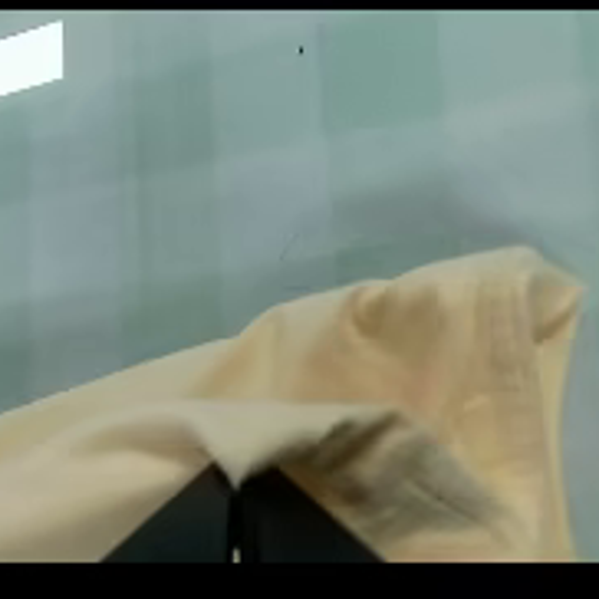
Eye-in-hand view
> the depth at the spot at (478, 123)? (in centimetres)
The camera is 24.3 cm from the spot at (478, 123).
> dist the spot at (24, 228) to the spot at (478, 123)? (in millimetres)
Straight line: 172 mm.
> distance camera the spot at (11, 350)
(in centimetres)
28.1 cm.
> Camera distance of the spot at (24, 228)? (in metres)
The camera is 0.290 m from the spot at (24, 228).
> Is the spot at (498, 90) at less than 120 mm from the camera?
no
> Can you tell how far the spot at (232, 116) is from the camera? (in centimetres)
It's 27.0 cm away.
